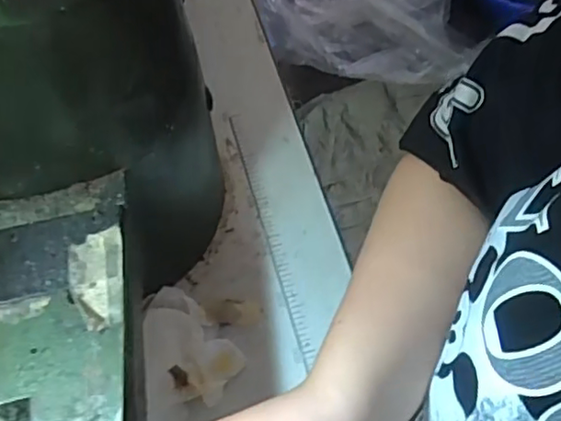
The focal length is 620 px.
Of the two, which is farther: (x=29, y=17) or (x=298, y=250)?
(x=298, y=250)

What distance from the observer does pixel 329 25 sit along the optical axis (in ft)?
5.24

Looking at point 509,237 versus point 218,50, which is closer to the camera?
point 509,237

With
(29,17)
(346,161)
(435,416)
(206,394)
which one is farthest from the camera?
(346,161)

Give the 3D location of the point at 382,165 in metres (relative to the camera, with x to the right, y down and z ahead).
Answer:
(0.242, -0.106, 1.465)

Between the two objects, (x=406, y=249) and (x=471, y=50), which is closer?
(x=406, y=249)

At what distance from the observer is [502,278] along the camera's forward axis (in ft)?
0.90

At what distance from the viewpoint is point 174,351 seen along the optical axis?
513 millimetres

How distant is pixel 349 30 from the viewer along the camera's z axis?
1.60m

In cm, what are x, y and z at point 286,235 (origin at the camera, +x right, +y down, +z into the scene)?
(0.6, 2.3, 57.3)

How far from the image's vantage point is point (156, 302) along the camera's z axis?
533 mm

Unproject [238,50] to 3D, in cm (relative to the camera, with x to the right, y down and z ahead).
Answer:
(-4.5, -17.5, 67.3)

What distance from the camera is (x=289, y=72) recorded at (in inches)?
60.05

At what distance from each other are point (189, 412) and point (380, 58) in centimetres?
121.4

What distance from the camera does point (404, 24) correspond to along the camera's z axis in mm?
1557

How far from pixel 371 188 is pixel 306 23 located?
474mm

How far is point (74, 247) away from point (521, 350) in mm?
246

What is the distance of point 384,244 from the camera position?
384 millimetres

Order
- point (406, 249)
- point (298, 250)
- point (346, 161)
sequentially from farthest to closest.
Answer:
point (346, 161)
point (298, 250)
point (406, 249)

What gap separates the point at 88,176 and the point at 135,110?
0.05 metres

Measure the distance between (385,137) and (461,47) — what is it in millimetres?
302

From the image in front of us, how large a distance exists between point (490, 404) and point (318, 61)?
1.37 metres

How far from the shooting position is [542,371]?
253mm
